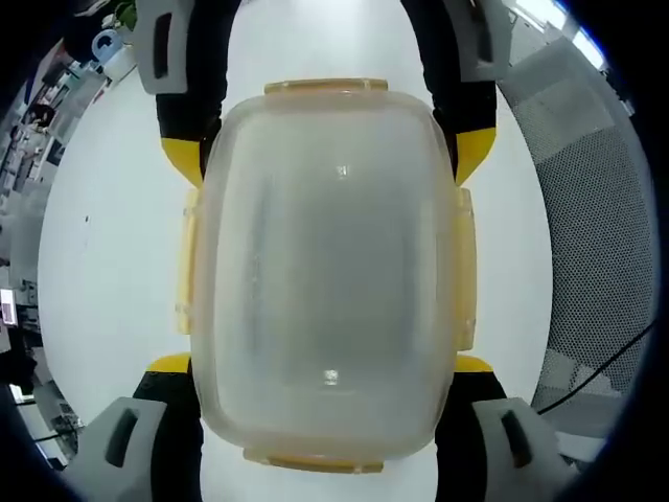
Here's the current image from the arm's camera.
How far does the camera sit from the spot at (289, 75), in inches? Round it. 7 in, roughly.
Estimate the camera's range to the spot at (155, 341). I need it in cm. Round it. Close to 15 cm.
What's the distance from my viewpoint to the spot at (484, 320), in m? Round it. Roughly 0.13 m.
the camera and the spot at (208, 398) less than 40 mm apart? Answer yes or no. No.
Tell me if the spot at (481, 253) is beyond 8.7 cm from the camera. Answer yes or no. Yes.
